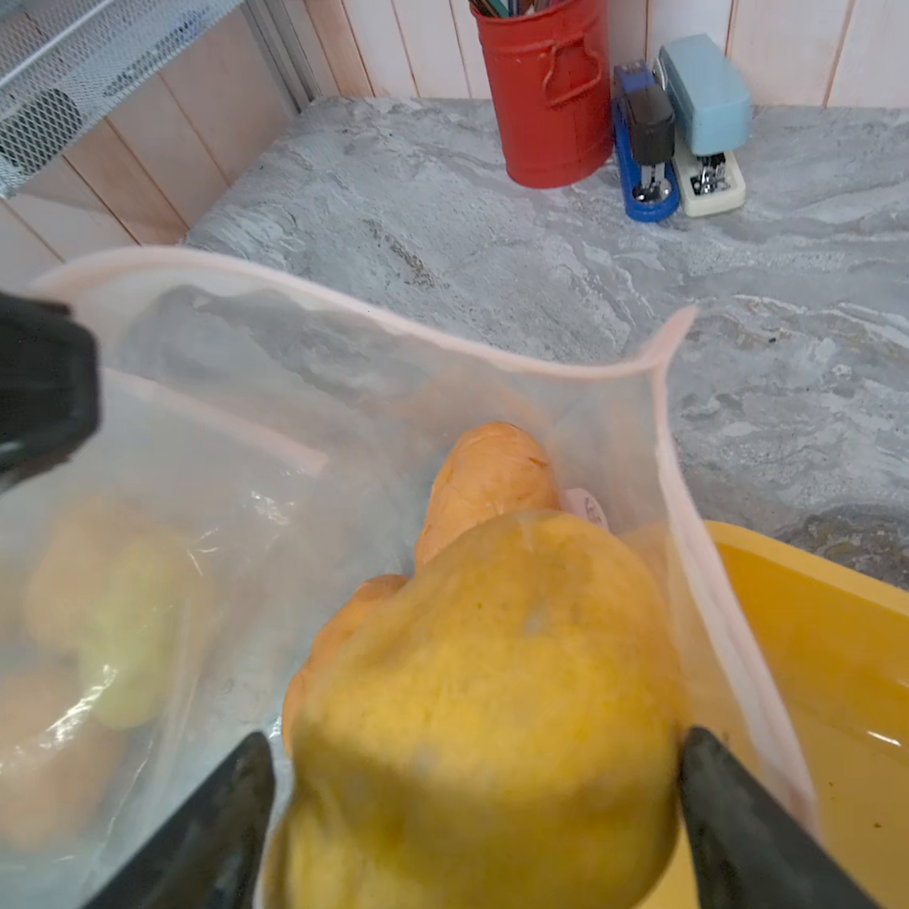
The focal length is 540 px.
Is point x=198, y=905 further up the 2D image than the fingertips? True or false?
false

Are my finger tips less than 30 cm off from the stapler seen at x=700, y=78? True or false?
false

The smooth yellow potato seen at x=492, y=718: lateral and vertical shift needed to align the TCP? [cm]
right by 0.1 cm; up by 1.7 cm

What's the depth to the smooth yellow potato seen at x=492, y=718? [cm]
about 8.3 cm

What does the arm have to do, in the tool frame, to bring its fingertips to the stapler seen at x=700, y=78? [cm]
right by 14.6 cm; up by 14.0 cm; forward by 37.2 cm

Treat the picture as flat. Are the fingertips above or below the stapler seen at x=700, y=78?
below

